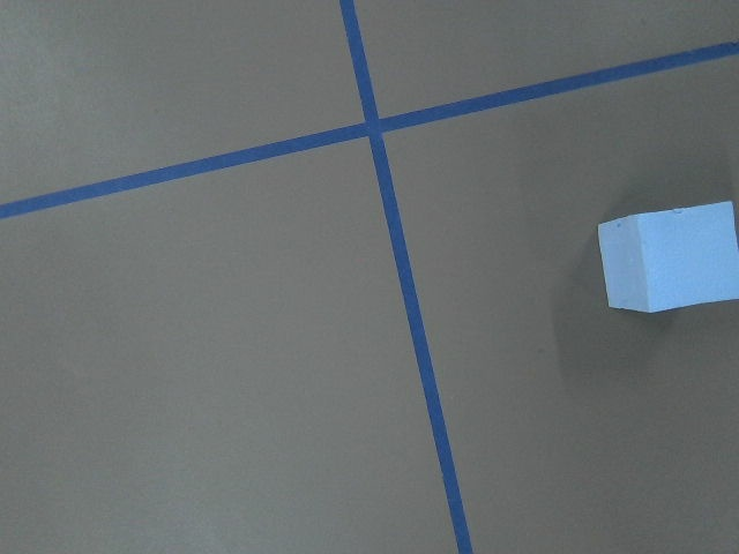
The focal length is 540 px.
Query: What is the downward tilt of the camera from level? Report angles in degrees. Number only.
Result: 89
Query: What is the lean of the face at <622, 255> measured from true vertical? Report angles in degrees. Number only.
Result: 0
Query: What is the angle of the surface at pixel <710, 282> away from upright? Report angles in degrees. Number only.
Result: 85
